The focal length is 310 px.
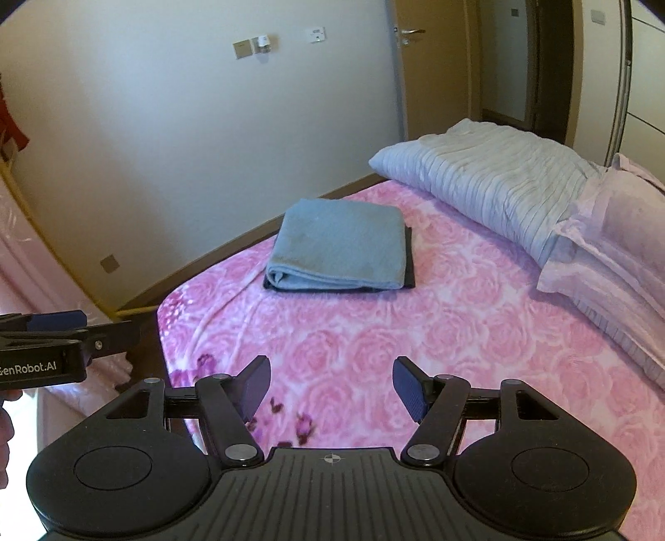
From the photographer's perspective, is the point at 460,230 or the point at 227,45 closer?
the point at 460,230

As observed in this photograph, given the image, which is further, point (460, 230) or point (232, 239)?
point (232, 239)

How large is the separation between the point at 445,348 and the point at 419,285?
125 millimetres

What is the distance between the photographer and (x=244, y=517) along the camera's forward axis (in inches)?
1.55

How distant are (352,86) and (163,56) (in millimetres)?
1108

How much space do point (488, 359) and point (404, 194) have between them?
0.432 meters

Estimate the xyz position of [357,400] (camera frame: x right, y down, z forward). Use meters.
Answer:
(0.039, 0.147, 0.376)

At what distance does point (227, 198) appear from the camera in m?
1.680

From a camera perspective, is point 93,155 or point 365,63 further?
point 365,63

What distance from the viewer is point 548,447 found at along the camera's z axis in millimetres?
49

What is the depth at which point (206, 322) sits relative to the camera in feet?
1.594

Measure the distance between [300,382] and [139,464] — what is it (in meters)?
0.368

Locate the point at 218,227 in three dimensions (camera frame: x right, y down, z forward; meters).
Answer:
(-0.637, -0.338, 1.748)

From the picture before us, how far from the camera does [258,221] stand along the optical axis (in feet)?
6.145

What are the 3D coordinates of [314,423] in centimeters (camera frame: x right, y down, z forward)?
(-1.5, 17.2, 36.0)

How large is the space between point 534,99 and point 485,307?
8.645ft

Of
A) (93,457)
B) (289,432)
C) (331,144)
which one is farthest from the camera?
(331,144)

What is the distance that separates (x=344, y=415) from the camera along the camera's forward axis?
1.195 feet

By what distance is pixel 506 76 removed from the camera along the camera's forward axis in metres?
1.977

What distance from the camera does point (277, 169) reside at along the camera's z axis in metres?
1.734

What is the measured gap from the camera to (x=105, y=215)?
4.329ft

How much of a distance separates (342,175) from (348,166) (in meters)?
0.075

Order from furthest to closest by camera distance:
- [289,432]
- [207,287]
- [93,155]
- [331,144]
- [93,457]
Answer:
1. [331,144]
2. [93,155]
3. [207,287]
4. [289,432]
5. [93,457]
